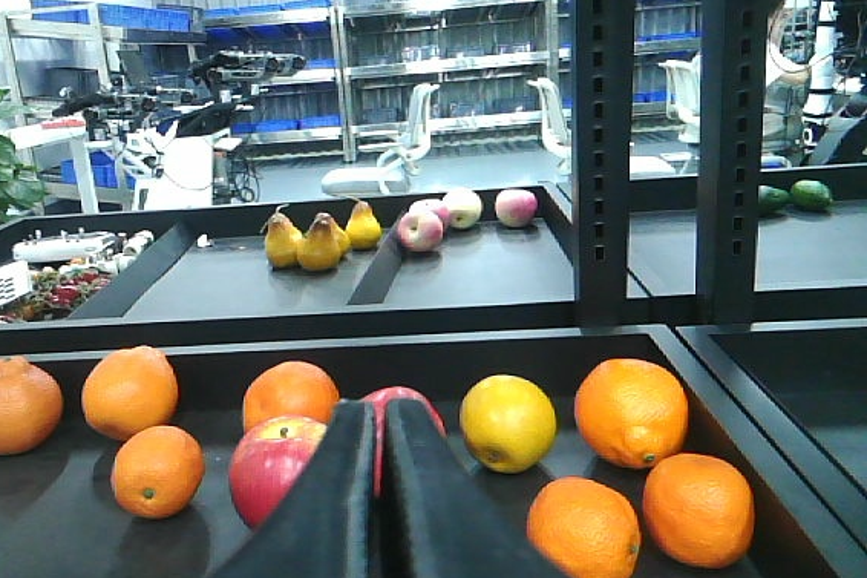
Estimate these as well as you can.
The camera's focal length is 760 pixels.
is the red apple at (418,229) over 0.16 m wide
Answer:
no
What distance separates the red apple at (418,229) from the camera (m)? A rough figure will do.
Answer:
1.4 m or so.
